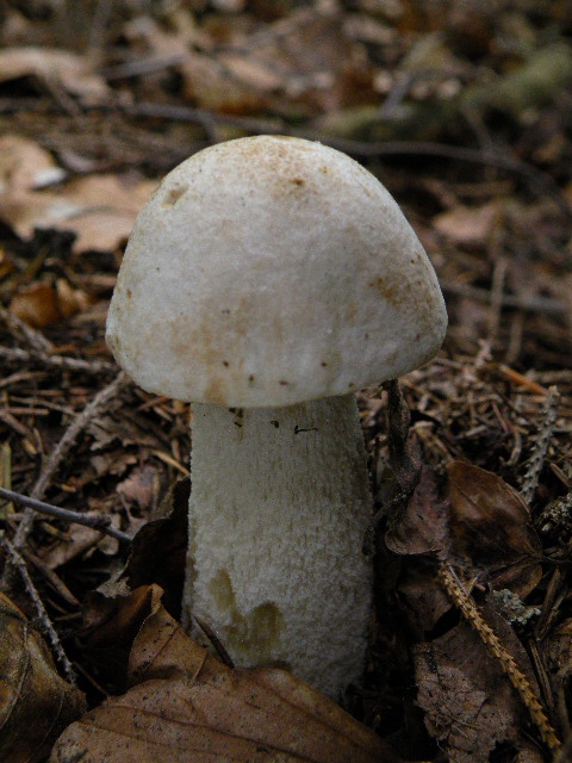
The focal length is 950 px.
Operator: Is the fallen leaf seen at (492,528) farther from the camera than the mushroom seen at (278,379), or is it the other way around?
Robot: fallen leaf
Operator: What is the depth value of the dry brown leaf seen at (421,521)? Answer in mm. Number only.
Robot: 215
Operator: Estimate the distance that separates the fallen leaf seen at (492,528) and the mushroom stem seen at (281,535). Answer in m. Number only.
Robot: 0.048
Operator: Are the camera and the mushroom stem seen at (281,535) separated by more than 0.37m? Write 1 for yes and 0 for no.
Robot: 0
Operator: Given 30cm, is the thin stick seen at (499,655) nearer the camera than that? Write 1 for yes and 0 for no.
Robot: 1
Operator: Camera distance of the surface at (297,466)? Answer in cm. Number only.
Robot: 19.8
